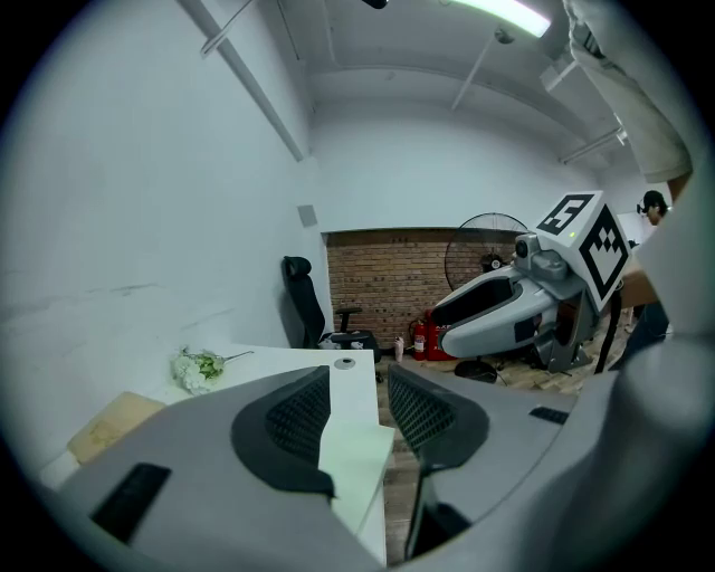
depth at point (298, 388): 3.2 in.
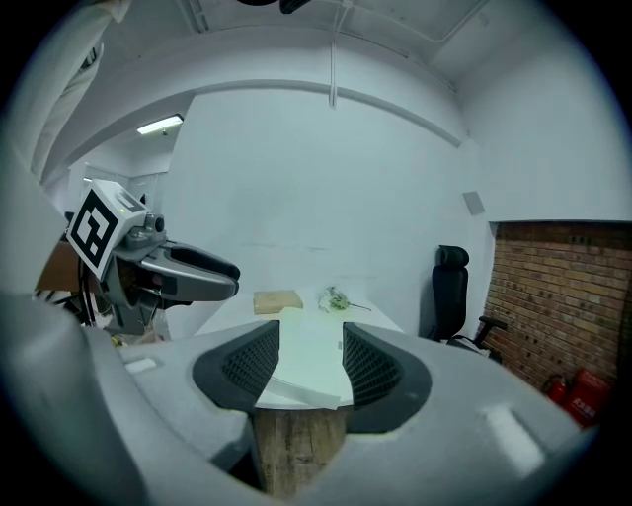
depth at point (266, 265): 29.5 in.
